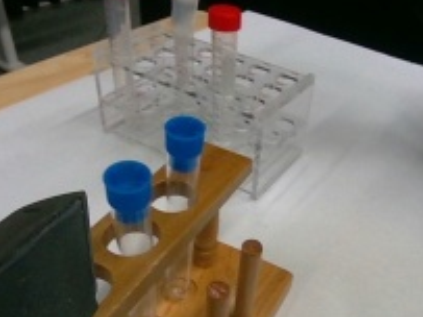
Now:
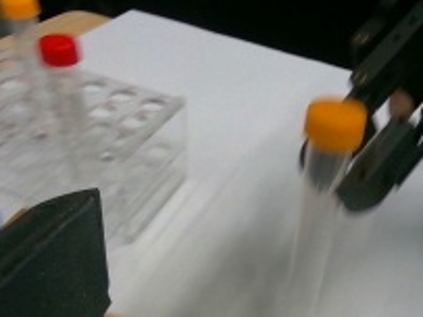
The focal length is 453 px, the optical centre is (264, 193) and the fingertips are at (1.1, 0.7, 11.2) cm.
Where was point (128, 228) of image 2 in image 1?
[255, 185]
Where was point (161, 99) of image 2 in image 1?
[292, 75]
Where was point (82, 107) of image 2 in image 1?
[232, 72]
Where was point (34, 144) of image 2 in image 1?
[183, 105]
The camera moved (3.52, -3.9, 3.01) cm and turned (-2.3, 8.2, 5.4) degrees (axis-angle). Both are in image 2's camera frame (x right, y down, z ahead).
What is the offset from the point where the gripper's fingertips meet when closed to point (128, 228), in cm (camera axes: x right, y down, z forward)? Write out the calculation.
Same point in image 1: (255, 185)
Lens distortion: small
Without the rotation = (255, 185) rotated by (2.3, -8.2, -5.4) degrees = (188, 171)
Shift in x = 188 - 128 = 60 px
Pixels from centre = 188 - 264 = -76 px
Depth = (focal length · move right - pixels from centre · move ahead) / shift = (453 · 3.52 - (-76) · 3.01) / 60 = (1594.56 - (-228.76)) / 60 = 1823.32 / 60 = 30.4 cm
Right of the camera = (x - centre x) · depth / focal length = (128 - 264) · 30.4 / 453 = -9.1 cm
Down from the camera = (y - centre y) · depth / focal length = (228 - 193) · 30.4 / 453 = 2.3 cm
Offset = (right, down, depth) - fingertips = (-9.1, 2.3, 30.4) - (1.1, 0.7, 11.2) = (-10.2, 1.6, 19.2) cm
Between the fingers? no
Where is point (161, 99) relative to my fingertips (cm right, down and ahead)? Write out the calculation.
Same point in image 1: (292, 75)
Lens distortion: small
Without the rotation = (292, 75) rotated by (2.3, -8.2, -5.4) degrees = (215, 56)
Shift in x = 215 - 161 = 54 px
Pixels from centre = 215 - 264 = -49 px
Depth = (focal length · move right - pixels from centre · move ahead) / shift = (453 · 3.52 - (-49) · 3.01) / 54 = (1594.56 - (-147.49)) / 54 = 1742.05 / 54 = 32.3 cm
Right of the camera = (x - centre x) · depth / focal length = (161 - 264) · 32.3 / 453 = -7.3 cm
Down from the camera = (y - centre y) · depth / focal length = (99 - 193) · 32.3 / 453 = -6.7 cm
Offset = (right, down, depth) - fingertips = (-7.3, -6.7, 32.3) - (1.1, 0.7, 11.2) = (-8.4, -7.4, 21.1) cm
Between the fingers? no
